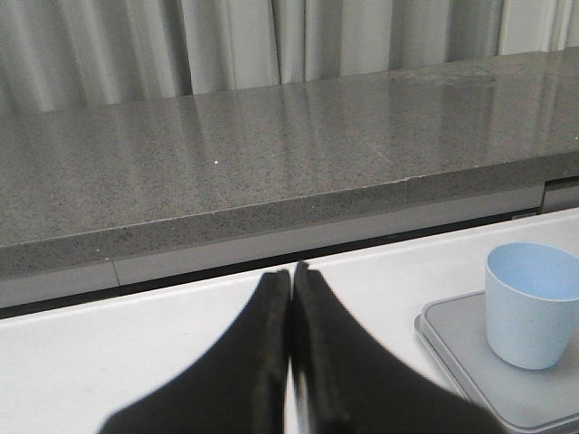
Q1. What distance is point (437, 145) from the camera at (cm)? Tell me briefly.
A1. Depth: 65.6 cm.

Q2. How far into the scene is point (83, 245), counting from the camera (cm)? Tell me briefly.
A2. Depth: 50.6 cm.

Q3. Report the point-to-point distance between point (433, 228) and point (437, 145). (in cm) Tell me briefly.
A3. approx 12.6 cm

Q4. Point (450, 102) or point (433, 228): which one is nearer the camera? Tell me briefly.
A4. Point (433, 228) is closer.

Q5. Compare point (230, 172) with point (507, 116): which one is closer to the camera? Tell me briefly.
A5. Point (230, 172) is closer.

